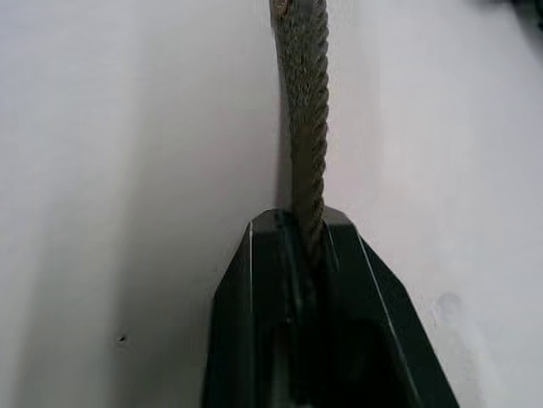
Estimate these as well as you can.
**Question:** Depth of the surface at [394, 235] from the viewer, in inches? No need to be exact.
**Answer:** About 4 inches

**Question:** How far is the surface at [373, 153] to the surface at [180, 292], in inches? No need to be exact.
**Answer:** About 3 inches

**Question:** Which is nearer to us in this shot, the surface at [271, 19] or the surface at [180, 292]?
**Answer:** The surface at [180, 292]

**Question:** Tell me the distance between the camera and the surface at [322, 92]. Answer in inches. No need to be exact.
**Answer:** About 4 inches

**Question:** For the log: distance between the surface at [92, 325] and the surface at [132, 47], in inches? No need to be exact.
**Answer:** About 3 inches

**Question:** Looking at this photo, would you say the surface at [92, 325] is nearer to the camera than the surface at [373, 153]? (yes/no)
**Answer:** Yes

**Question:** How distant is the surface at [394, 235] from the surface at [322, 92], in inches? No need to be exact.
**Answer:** About 2 inches

